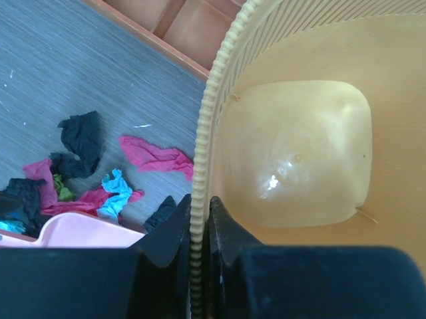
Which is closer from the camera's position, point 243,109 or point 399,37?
point 399,37

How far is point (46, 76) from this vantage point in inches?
14.72

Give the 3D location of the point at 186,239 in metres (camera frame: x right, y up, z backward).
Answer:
(-0.009, -0.026, -0.093)

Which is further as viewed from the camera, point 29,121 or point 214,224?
point 29,121

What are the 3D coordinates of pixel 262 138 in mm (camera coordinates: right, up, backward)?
(43, 18, -246)

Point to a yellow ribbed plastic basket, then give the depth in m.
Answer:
(420, 133), 0.216 m

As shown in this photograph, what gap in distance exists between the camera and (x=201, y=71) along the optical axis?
33.5cm

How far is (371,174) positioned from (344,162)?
0.03 metres

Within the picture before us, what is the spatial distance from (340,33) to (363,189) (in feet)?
0.46

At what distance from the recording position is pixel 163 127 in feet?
1.27

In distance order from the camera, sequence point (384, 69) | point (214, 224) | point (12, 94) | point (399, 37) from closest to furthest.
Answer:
1. point (214, 224)
2. point (399, 37)
3. point (384, 69)
4. point (12, 94)

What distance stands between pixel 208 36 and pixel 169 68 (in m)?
0.07

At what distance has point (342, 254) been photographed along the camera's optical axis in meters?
0.03

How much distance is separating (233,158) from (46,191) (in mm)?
269

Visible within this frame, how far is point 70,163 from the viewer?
379 mm

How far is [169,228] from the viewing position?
92 millimetres

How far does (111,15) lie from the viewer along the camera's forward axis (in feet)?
1.10

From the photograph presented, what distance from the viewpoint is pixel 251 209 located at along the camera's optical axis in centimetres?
24.7
